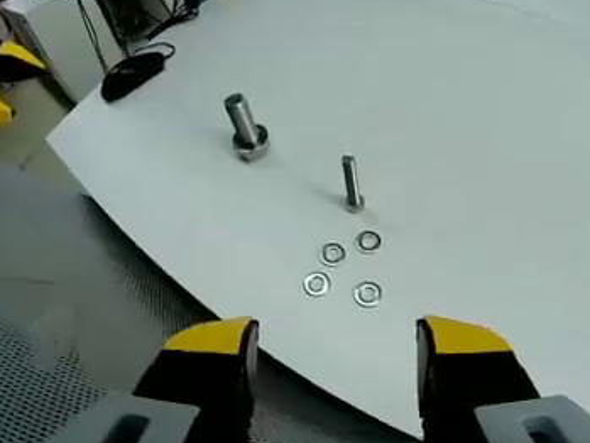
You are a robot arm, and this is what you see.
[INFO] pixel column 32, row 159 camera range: 66.8 in
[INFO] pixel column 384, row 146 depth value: 12.6 in
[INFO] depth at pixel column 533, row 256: 9.3 in
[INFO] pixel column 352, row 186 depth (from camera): 10.5 in
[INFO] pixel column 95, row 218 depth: 14.1 in
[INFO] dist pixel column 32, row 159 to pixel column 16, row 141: 17.7 in
